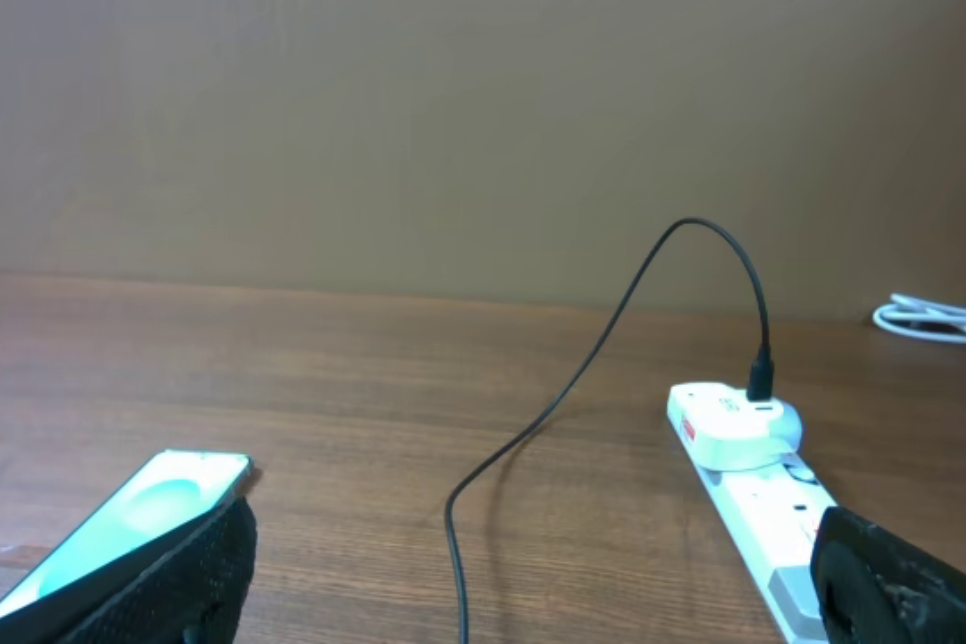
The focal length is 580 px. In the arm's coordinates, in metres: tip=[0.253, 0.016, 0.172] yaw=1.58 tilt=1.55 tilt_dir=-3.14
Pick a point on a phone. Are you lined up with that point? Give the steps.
Phone: at (185, 482)
Where the gripper would land if lowered vertically: below the picture
Error right in the picture ≈ -0.213 m
Error up in the picture ≈ 0.208 m
Picture right, in the arm's axes = (cos(yaw), sin(yaw)) = (cos(1.58), sin(1.58)) = (-0.009, 1.000)
Picture up, in the arm's axes = (-sin(yaw), cos(yaw)) = (-1.000, -0.009)
Move = error right × picture right + error up × picture up = -0.213 × (-0.009, 1.000) + 0.208 × (-1.000, -0.009) = (-0.206, -0.215) m
Target = tip + move = (0.253, 0.016) + (-0.206, -0.215) = (0.047, -0.199) m
Distance to move = √((-0.206)² + (-0.215)²) = 0.298 m
Lined up (within 0.02 m)? 0.298 ≥ 0.02, so no
